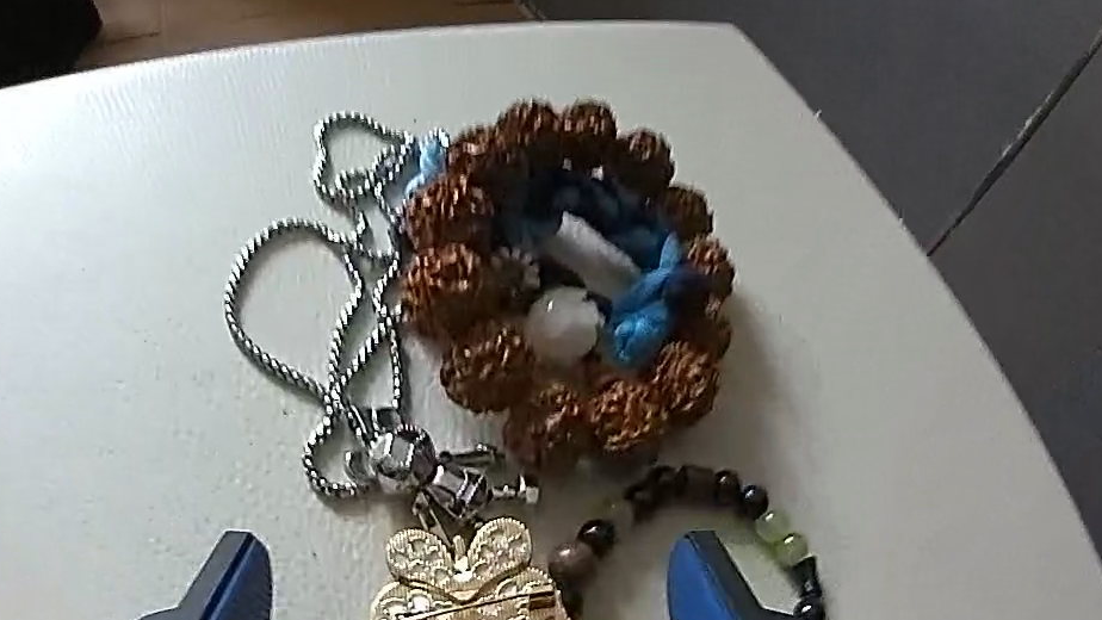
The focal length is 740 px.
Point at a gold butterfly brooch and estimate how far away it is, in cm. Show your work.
Pixel: (468, 611)
Edge pixels: (371, 609), (558, 588)
Size in the image = sqrt((558 - 371)**2 + (609 - 588)**2) = 188 px
True size ~ 3.5 cm
Depth = focal length * true size / size in the image = 740 * 3.5 / 188 = 13.8 cm
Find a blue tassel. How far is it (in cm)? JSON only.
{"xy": [641, 333], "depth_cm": 15.5}
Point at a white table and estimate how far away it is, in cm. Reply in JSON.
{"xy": [6, 382], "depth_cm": 14.0}
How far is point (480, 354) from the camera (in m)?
0.141
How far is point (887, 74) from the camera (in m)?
0.535
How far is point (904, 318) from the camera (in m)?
0.198
